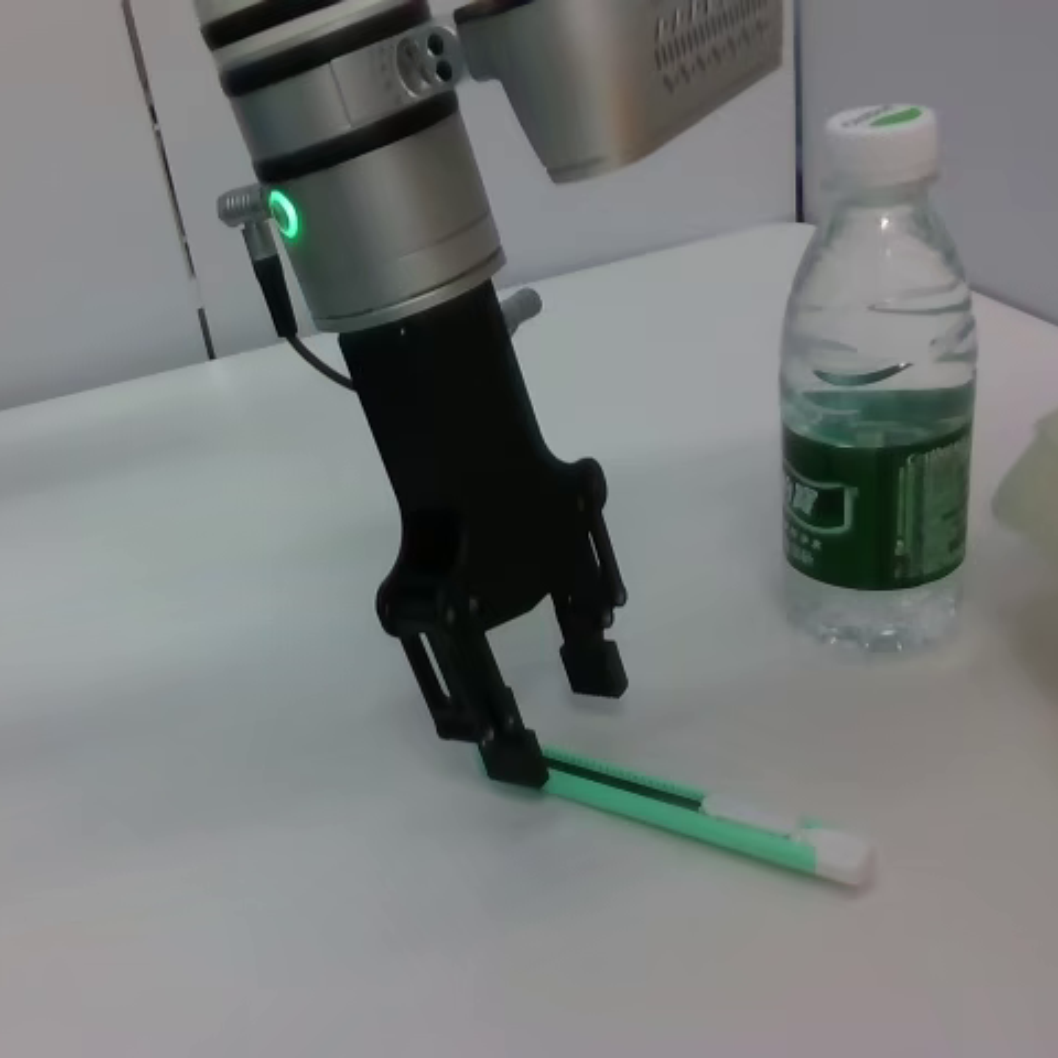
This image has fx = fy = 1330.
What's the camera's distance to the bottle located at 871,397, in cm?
42.0
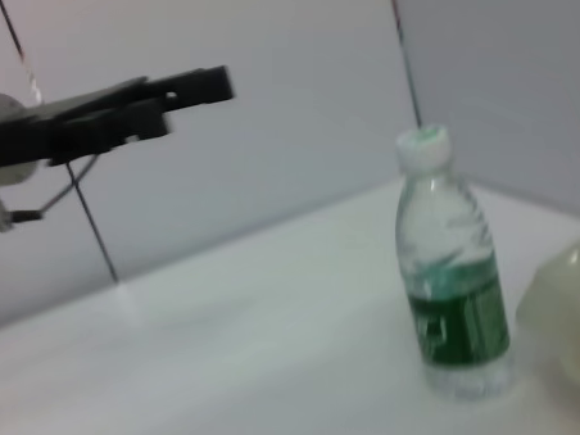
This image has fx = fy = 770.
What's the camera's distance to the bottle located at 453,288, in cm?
47.0
